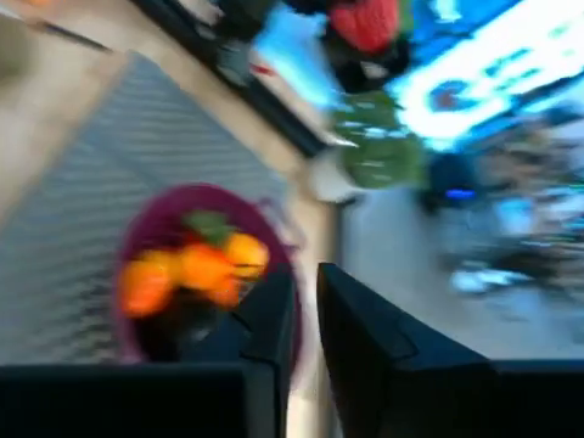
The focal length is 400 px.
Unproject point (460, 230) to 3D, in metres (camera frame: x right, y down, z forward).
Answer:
(1.593, 0.109, 3.822)

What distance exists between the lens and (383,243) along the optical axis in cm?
295.1

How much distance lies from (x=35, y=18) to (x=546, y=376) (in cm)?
58.8

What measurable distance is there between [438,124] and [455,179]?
916 millimetres

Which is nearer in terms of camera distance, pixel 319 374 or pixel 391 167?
pixel 319 374

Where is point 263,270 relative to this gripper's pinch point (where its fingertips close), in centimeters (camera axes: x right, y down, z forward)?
(-2.9, 2.3, 20.2)

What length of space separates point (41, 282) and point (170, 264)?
0.186 meters

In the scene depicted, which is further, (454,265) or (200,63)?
(454,265)

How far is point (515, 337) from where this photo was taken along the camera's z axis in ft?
13.868

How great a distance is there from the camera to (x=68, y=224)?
39.0 centimetres

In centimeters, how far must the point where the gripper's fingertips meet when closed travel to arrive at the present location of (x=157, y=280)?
15.4

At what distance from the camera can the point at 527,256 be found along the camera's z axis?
347.7 centimetres

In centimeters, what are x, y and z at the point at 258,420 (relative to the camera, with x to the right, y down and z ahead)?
(-0.4, 2.1, 4.2)

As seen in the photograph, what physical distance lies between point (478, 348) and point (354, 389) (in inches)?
152.01

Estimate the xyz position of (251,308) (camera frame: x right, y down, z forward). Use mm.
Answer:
(-8, 17, 77)

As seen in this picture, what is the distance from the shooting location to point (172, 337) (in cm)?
22.6

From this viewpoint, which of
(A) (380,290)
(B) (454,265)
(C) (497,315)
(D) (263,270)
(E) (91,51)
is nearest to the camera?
(D) (263,270)

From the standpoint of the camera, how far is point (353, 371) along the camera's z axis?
0.077m

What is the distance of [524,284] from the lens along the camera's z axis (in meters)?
3.711

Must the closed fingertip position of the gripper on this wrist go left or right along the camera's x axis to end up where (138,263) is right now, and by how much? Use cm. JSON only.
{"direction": "left", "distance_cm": 9.9}

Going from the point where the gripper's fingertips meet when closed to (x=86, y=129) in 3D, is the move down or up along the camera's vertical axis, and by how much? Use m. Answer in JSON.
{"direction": "up", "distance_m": 0.121}

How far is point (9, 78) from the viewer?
1.274 ft

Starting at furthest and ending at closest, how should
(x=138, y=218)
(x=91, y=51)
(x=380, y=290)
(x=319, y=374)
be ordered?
(x=380, y=290) → (x=319, y=374) → (x=91, y=51) → (x=138, y=218)

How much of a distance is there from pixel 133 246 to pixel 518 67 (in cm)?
455.8

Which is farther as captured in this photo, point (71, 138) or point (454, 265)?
point (454, 265)

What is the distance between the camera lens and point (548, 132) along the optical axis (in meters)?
3.967

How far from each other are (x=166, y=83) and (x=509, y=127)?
4.357 m
